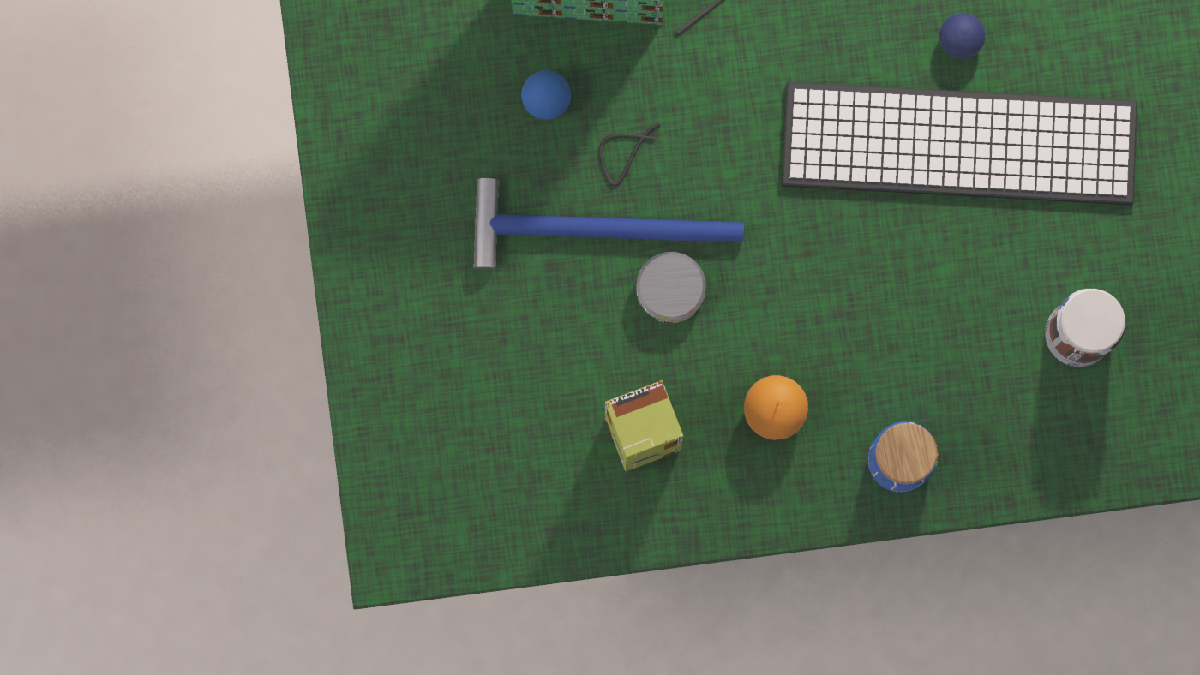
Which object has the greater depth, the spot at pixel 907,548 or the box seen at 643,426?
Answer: The spot at pixel 907,548
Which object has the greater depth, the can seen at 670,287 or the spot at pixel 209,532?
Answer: The spot at pixel 209,532
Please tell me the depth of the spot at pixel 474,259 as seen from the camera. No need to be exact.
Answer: 4.2 m
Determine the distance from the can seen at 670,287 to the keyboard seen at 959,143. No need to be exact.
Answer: 0.4 m
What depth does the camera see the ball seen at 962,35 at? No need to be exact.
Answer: 4.2 m
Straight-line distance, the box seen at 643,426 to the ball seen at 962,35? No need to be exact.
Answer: 0.6 m
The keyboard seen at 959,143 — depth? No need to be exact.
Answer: 4.2 m
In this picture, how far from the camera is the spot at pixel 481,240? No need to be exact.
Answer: 4.2 m
